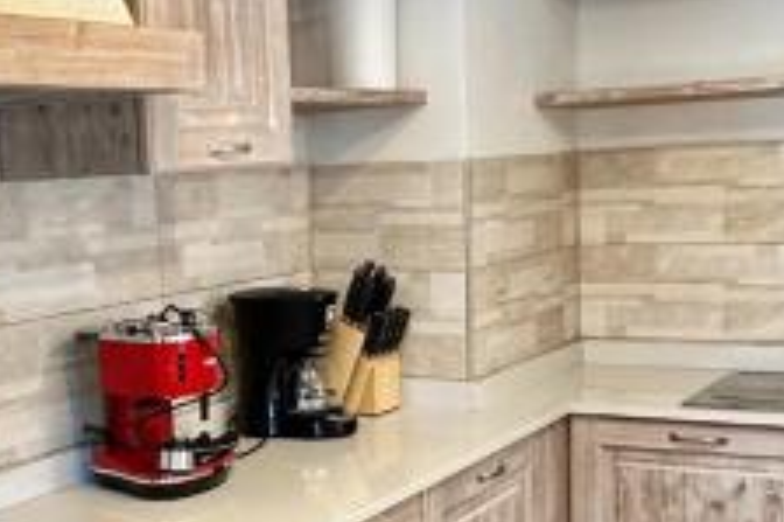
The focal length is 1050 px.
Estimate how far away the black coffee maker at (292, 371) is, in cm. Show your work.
Opposite edges: (292, 286), (292, 437)
Actual span ≈ 31.4 cm
Span in pixels = 437 - 286 = 151 px
Distance from the camera = focal length × actual span / span in pixels = 1050 × 31.4 / 151 = 218.3 cm
